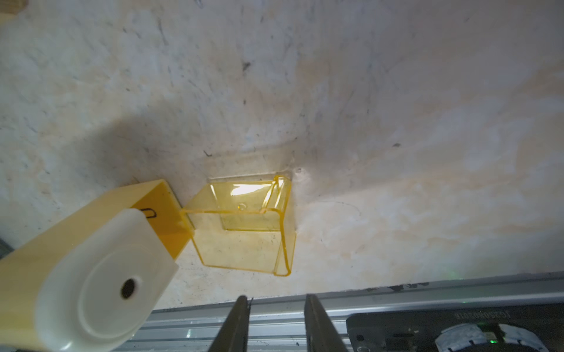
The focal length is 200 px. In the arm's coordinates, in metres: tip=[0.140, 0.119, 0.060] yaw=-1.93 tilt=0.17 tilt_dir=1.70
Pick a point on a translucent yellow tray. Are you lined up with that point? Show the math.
Translucent yellow tray: pixel (239, 235)
Spot straight below the gripper: (289, 233)
Offset right in the image ≈ -0.038 m
Offset up in the image ≈ -0.015 m
Image right, in the arm's axes = (cos(yaw), sin(yaw)) = (cos(-1.93), sin(-1.93)) = (-0.352, -0.936)
Image up, in the arm's axes = (-sin(yaw), cos(yaw)) = (0.936, -0.352)
Move = offset right × image right + offset up × image up = -0.038 × (-0.352, -0.936) + (-0.015) × (0.936, -0.352) = (-0.001, 0.041) m
Goal = tip + move = (0.140, 0.119) + (-0.001, 0.041) = (0.139, 0.160) m
Length of the move = √((-0.001)² + 0.041²) = 0.041 m
Lined up (within 0.02 m)? 0.041 ≥ 0.02, so no
